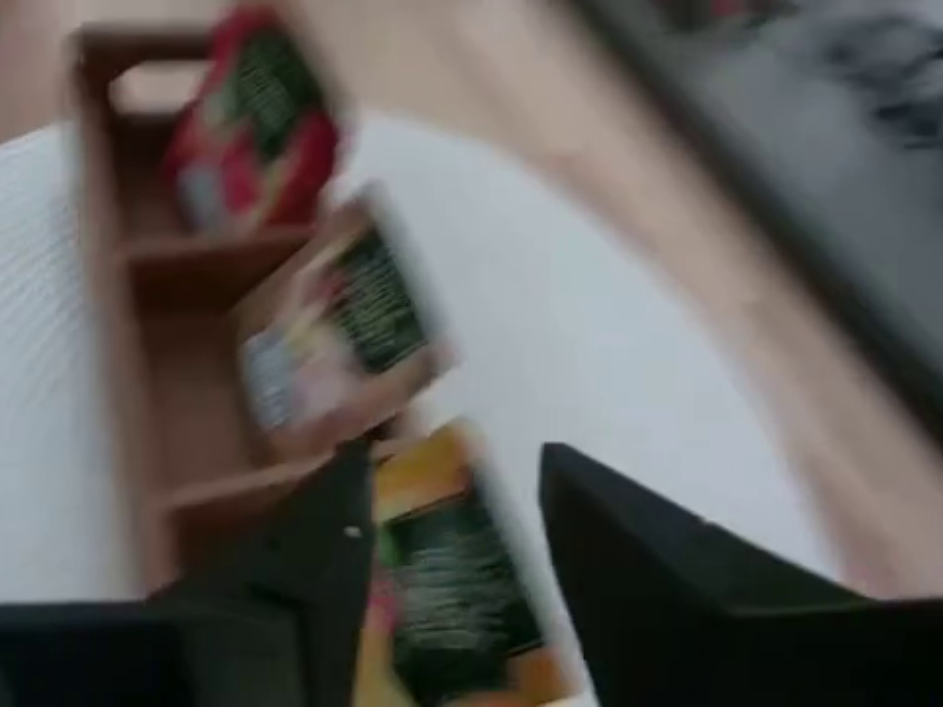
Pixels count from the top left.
If the robot picked up the orange sachet at (443, 560), which way would it have to carry it in the image to reach the pale sachet at (336, 338), down or up?
Answer:
up
On which side of the pale sachet at (336, 338) do the gripper's jaws appear in the photo, left or right?
Answer:
right
